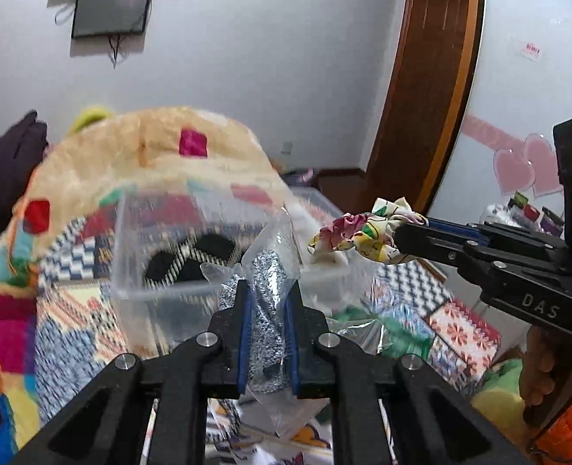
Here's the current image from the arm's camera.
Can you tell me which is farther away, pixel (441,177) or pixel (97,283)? Pixel (441,177).
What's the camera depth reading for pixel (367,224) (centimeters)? Approximately 15.1 cm.
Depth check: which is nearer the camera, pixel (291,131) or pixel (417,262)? Pixel (417,262).
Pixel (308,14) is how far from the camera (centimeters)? Approximately 132.8 cm.
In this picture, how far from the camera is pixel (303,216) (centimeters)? Approximately 30.3 cm.
